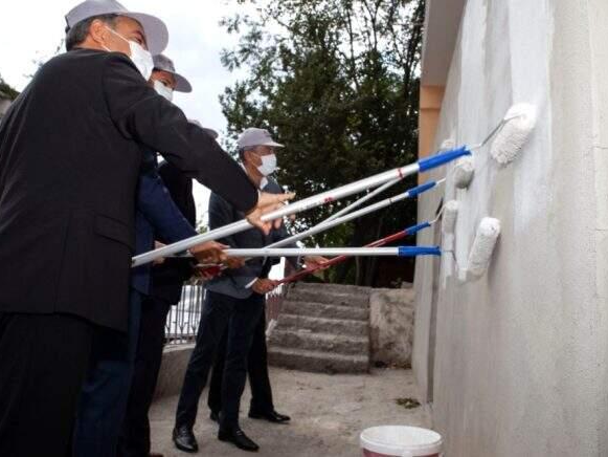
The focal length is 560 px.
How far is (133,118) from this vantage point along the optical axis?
1706 millimetres

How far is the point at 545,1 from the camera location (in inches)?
56.9

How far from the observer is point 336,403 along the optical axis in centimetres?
499

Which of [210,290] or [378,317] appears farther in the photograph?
[378,317]

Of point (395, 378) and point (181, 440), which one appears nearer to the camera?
point (181, 440)

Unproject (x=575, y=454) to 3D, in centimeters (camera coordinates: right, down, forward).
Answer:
(53, 44, 110)

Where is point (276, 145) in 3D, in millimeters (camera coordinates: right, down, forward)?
(-182, -559, 3772)

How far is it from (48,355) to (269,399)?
292 centimetres

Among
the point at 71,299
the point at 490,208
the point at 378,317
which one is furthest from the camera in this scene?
the point at 378,317

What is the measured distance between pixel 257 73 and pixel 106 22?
10.4 m

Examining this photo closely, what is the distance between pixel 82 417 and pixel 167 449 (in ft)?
4.80

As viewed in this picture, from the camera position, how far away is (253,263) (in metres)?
3.70

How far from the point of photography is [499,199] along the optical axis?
189 centimetres

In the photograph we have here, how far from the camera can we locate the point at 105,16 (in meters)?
1.97

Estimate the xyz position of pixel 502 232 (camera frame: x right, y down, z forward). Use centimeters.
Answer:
(64, 1, 180)

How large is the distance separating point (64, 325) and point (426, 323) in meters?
4.12

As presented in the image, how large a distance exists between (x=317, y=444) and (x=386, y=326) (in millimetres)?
3713

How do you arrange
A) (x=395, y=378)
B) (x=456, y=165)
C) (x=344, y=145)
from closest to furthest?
1. (x=456, y=165)
2. (x=395, y=378)
3. (x=344, y=145)

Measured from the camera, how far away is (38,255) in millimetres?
1583

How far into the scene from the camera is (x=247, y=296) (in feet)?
11.7

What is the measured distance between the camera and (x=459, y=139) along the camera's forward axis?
326 centimetres

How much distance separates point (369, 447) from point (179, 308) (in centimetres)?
375

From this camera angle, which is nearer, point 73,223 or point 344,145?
point 73,223
